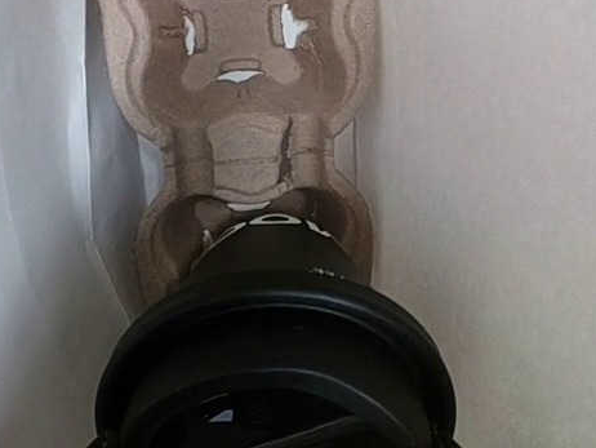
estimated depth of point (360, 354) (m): 0.08
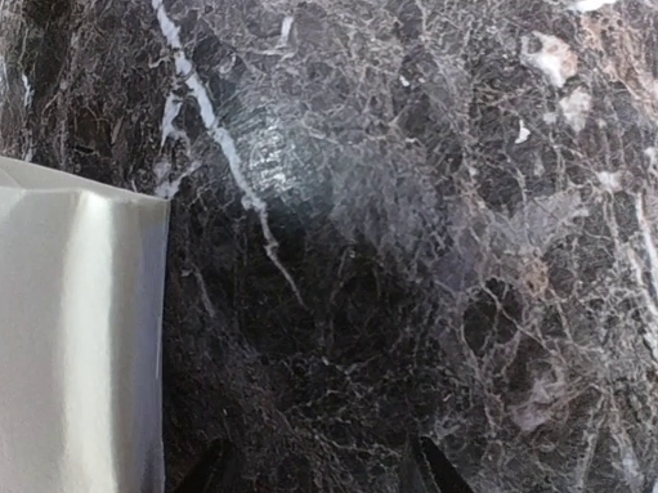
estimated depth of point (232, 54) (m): 0.14
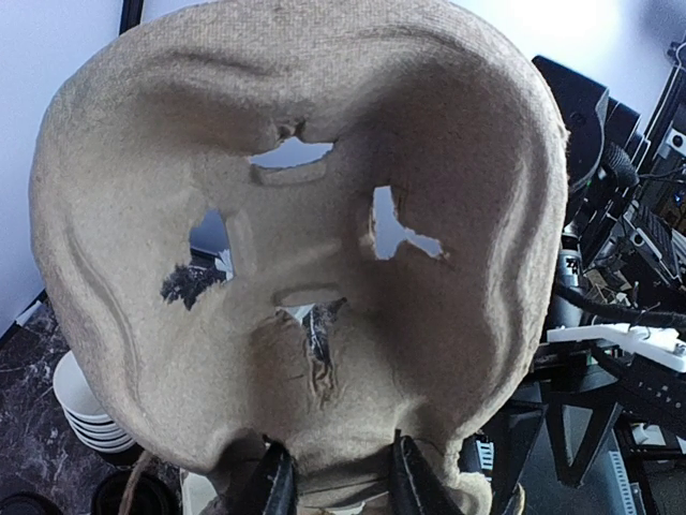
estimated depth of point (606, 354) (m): 0.16
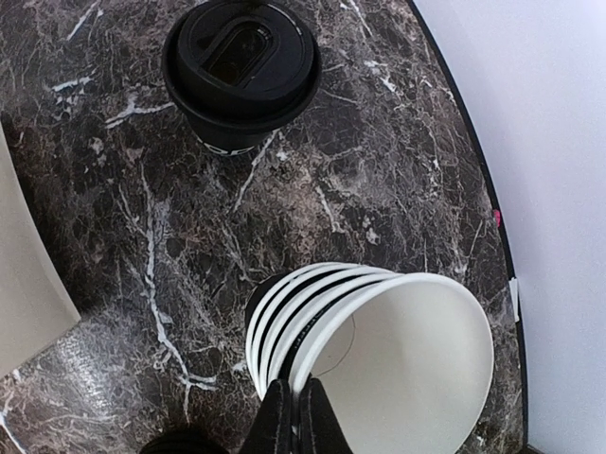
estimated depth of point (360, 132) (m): 0.29
